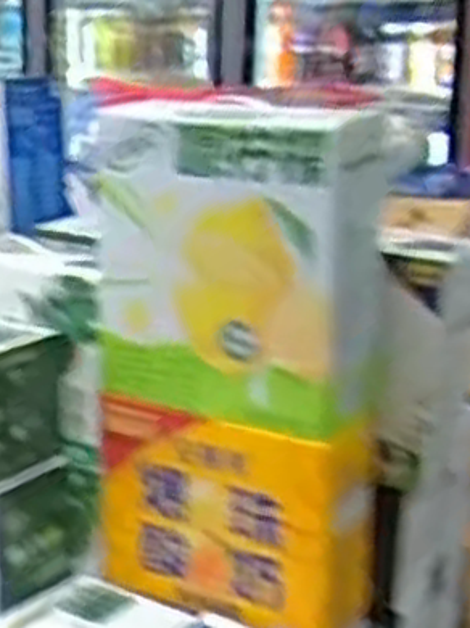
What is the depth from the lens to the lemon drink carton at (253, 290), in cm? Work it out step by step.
Edges: (260, 105), (258, 426)
Actual size across the line of sight ~ 30.4 cm
Apparent size = sqrt((260 - 258)**2 + (426 - 105)**2) = 321 px
Focal length ~ 1190 px
Distance = focal length * actual size / apparent size = 1190 * 30.4 / 321 = 112.7 cm
